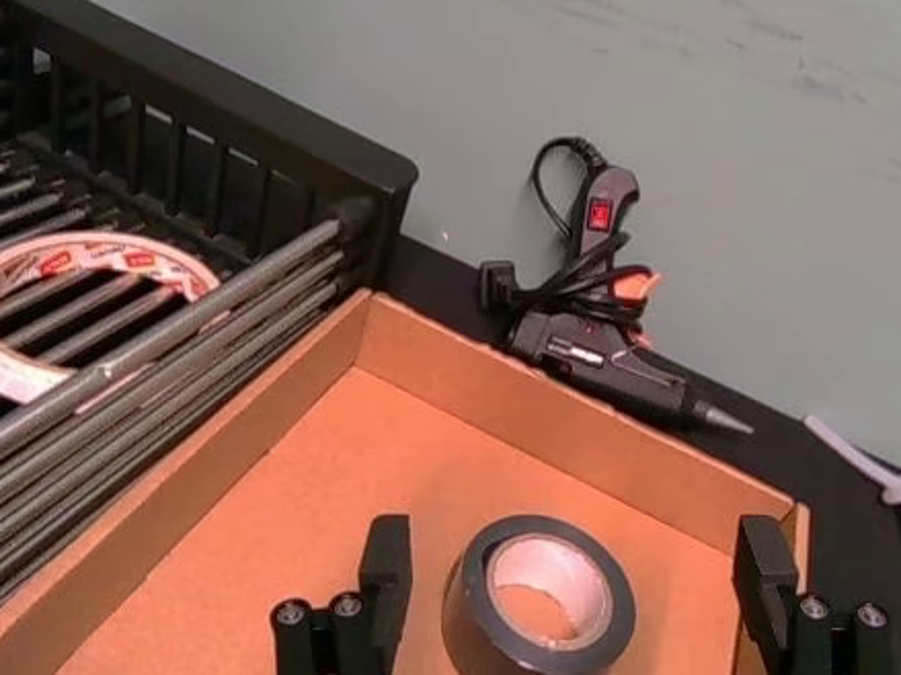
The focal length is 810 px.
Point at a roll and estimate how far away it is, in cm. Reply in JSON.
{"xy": [563, 602], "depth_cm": 28.8}
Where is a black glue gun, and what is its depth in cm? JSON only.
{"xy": [575, 327], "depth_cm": 38.2}
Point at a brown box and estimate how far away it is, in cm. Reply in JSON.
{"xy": [124, 663], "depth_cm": 22.9}
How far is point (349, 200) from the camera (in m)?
0.32
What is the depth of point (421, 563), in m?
0.29
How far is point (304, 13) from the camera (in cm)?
42.6
